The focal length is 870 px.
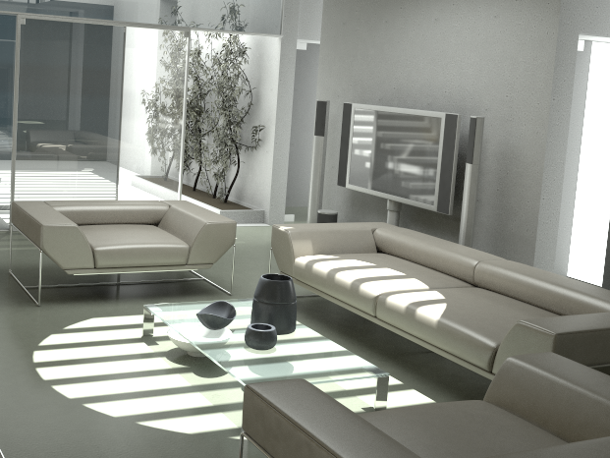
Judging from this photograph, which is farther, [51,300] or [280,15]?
[280,15]

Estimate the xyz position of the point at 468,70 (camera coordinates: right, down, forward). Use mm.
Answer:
(1273, -1247, 6903)

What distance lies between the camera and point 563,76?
6.21m

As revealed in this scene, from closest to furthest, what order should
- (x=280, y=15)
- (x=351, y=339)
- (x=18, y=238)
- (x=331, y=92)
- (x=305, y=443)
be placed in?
(x=305, y=443) < (x=351, y=339) < (x=18, y=238) < (x=331, y=92) < (x=280, y=15)

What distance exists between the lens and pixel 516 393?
3.62 m

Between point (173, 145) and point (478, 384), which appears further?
point (173, 145)

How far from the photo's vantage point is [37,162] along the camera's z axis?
834 centimetres

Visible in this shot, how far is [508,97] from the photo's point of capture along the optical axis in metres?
6.54

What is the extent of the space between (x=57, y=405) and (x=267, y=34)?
19.5 ft

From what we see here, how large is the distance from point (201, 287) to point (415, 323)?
2.27m

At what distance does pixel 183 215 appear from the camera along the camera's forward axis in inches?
265

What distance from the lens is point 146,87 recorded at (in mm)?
8759

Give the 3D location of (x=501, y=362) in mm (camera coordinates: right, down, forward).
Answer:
(963, 652, 4464)

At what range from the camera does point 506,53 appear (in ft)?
21.4

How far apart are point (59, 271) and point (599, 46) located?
4480 mm

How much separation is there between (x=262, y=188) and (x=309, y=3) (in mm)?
2138

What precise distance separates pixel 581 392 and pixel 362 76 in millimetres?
5170

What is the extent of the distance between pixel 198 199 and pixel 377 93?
341cm

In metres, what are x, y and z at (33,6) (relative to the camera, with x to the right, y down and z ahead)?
(-2.60, -2.14, 8.08)

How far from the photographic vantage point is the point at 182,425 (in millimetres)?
4159

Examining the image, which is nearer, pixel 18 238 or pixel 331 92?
pixel 18 238

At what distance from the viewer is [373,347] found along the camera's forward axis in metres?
5.65

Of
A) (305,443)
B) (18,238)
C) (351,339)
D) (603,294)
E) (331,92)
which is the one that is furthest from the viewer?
(331,92)
